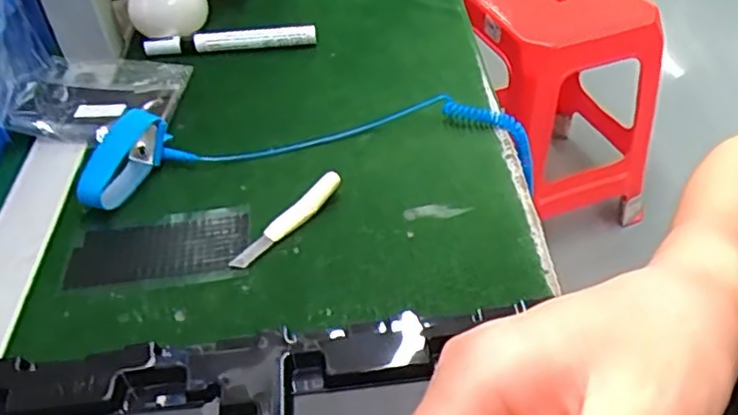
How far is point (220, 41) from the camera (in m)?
0.540
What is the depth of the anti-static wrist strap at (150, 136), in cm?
43.6
